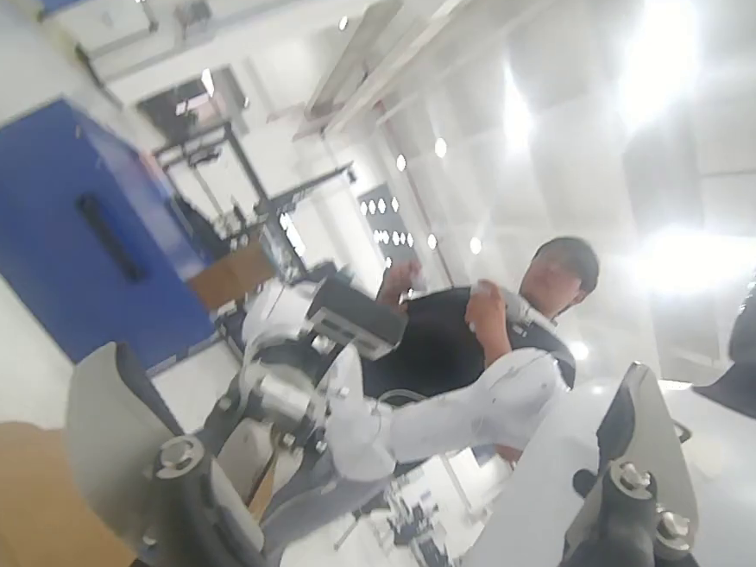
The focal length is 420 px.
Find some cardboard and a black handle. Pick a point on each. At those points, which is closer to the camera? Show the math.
Cardboard: pixel (242, 271), depth: about 83.4 cm
Black handle: pixel (88, 204), depth: about 58.2 cm
Comparison: 58.2 < 83.4
Answer: black handle
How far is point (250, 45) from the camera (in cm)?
500.0
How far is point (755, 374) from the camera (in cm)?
41.6
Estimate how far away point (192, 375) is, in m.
3.276
